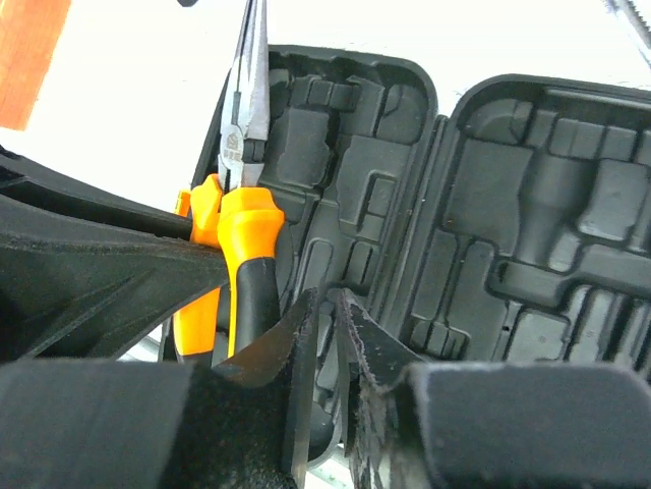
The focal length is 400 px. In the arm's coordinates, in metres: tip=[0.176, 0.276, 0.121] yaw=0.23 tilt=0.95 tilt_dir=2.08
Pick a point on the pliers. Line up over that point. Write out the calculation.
Pliers: at (238, 219)
Where the gripper would land: (381, 285)
Gap right in the image ~ -0.019 m
Gap up in the image ~ 0.027 m
Image right, in the arm's axes = (cos(yaw), sin(yaw)) = (cos(0.23), sin(0.23)) = (0.974, 0.228)
Image up, in the arm's axes = (-sin(yaw), cos(yaw)) = (-0.228, 0.974)
Move = gap right * image right + gap up * image up = -0.019 * (0.974, 0.228) + 0.027 * (-0.228, 0.974) = (-0.025, 0.022) m
Goal = tip + move = (0.176, 0.276) + (-0.025, 0.022) = (0.151, 0.298) m
Distance to move = sqrt((-0.025)**2 + 0.022**2) = 0.033 m
Already lined up (within 0.02 m)? 0.033 >= 0.02, so no
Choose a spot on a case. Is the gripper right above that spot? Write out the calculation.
Case: at (486, 229)
Where the gripper would land: (381, 285)
Gap right in the image ~ 0.057 m
Gap up in the image ~ 0.031 m
Image right, in the arm's axes = (cos(yaw), sin(yaw)) = (cos(0.23), sin(0.23)) = (0.974, 0.228)
Image up, in the arm's axes = (-sin(yaw), cos(yaw)) = (-0.228, 0.974)
Move = gap right * image right + gap up * image up = 0.057 * (0.974, 0.228) + 0.031 * (-0.228, 0.974) = (0.048, 0.043) m
Goal = tip + move = (0.176, 0.276) + (0.048, 0.043) = (0.224, 0.319) m
Distance to move = sqrt(0.048**2 + 0.043**2) = 0.064 m
Lined up (within 0.02 m)? 0.064 >= 0.02, so no
